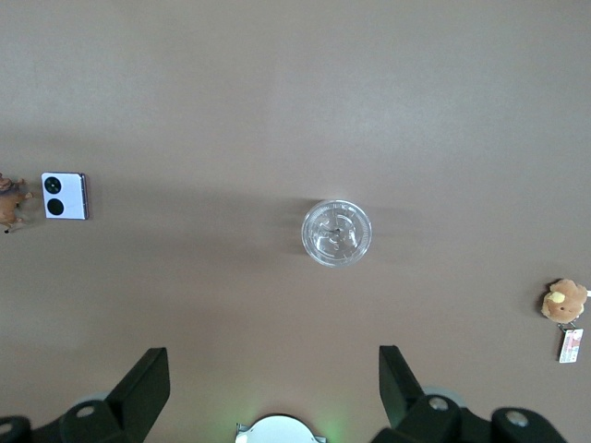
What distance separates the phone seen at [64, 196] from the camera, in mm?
644 mm
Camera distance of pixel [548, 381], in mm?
688 mm
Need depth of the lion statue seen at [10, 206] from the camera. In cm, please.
63.6 cm
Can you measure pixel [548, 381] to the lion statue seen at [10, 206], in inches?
41.7 in
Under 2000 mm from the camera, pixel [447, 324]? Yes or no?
Yes
